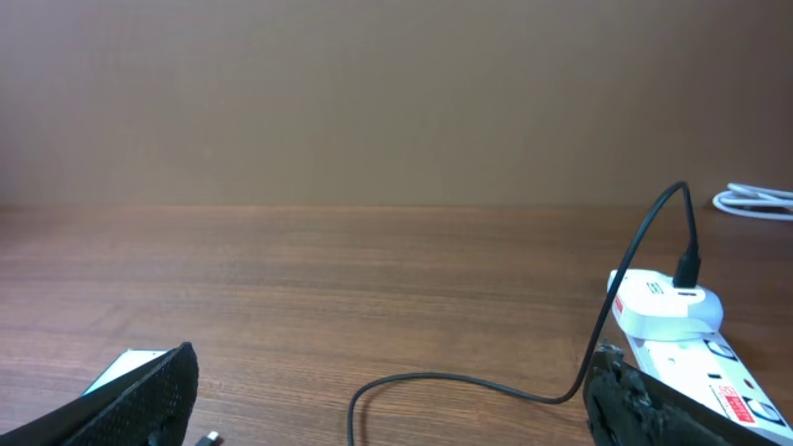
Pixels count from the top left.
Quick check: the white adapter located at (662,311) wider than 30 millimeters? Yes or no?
yes
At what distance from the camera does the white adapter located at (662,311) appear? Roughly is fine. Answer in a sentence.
I'd estimate 300 millimeters.
